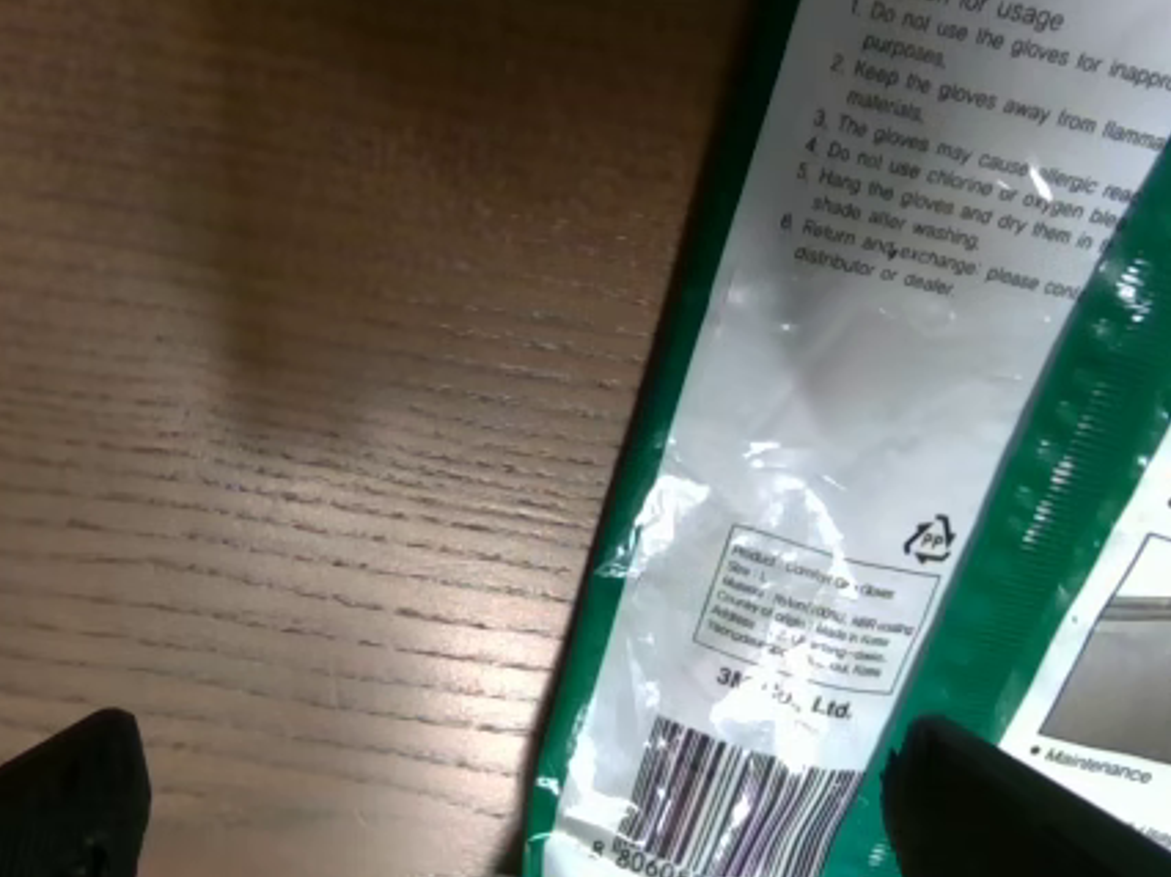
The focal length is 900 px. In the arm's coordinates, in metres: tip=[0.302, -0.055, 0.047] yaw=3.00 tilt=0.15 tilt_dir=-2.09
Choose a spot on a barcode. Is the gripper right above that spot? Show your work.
Barcode: pixel (735, 817)
Going straight down, the gripper lands at: (487, 539)
Offset right in the image ≈ 0.044 m
Offset up in the image ≈ -0.050 m
Image right, in the arm's axes = (cos(yaw), sin(yaw)) = (cos(3.00), sin(3.00)) = (-0.990, 0.141)
Image up, in the arm's axes = (-sin(yaw), cos(yaw)) = (-0.141, -0.990)
Move = offset right · image right + offset up · image up = 0.044 · (-0.990, 0.141) + (-0.050) · (-0.141, -0.990) = (-0.037, 0.056) m
Goal = tip + move = (0.302, -0.055) + (-0.037, 0.056) = (0.265, 0.001) m
Distance to move = √((-0.037)² + 0.056²) = 0.067 m
Lined up (within 0.02 m)? 0.067 ≥ 0.02, so no
